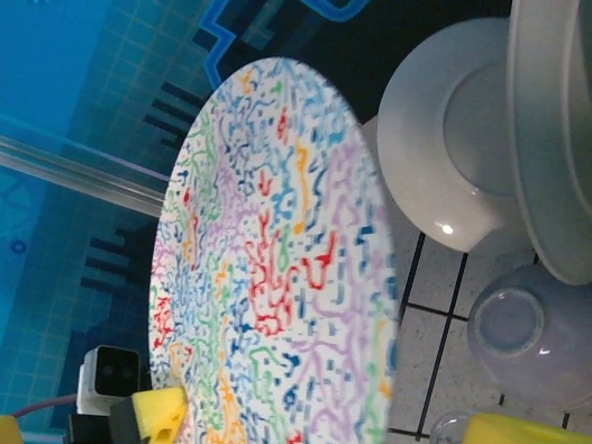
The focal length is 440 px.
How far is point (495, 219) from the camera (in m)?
0.353
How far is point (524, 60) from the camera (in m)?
0.202
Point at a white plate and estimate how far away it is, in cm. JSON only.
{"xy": [443, 148], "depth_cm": 34.8}
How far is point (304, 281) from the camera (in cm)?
17.1
